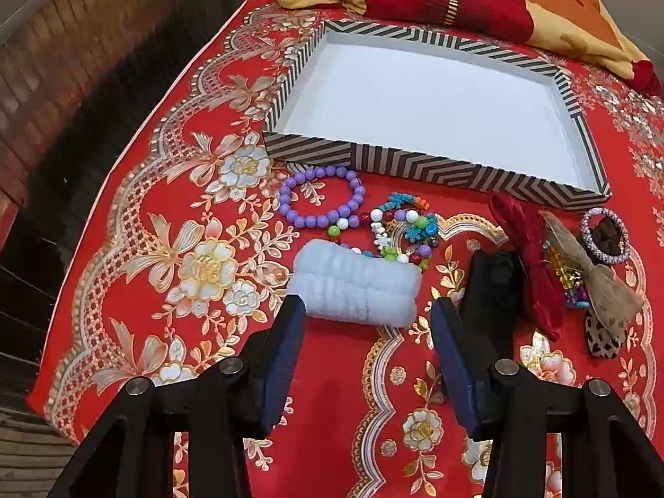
- If the robot shifts sideways to the camera's left, does it go toward or away from the burlap bow near (616, 303)?
= away from
- From which side should air be blown at the red bow near (524, 229) to move it toward the photo's middle, left or right?
= right
